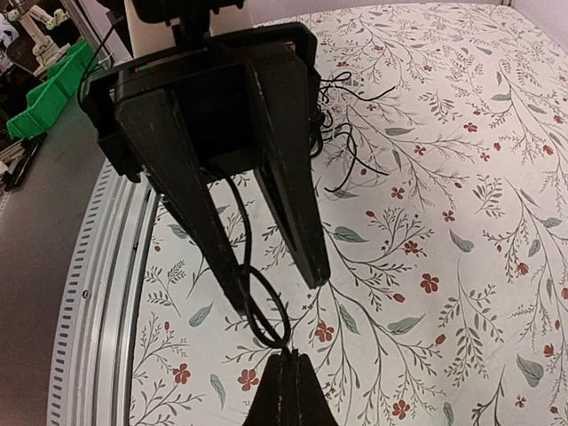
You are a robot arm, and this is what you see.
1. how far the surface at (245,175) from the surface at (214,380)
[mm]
213
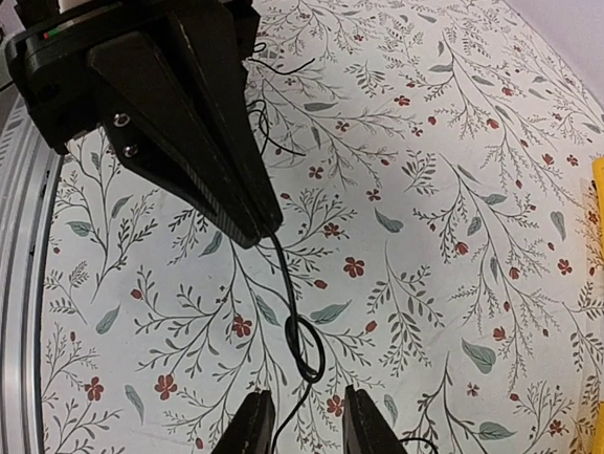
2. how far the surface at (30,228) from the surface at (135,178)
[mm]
129
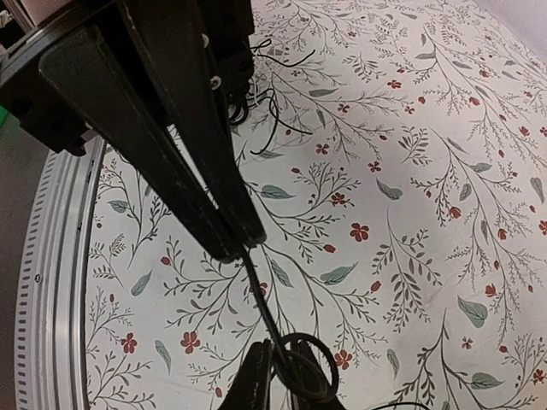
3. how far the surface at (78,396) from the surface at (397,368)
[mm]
294
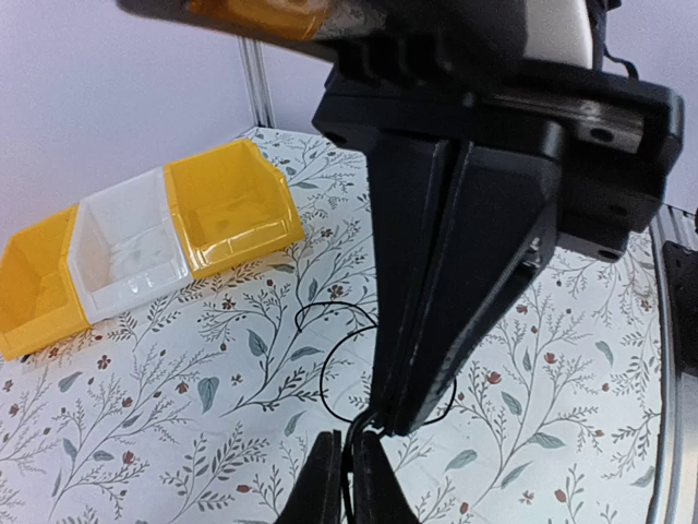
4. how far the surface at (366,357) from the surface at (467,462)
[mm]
117
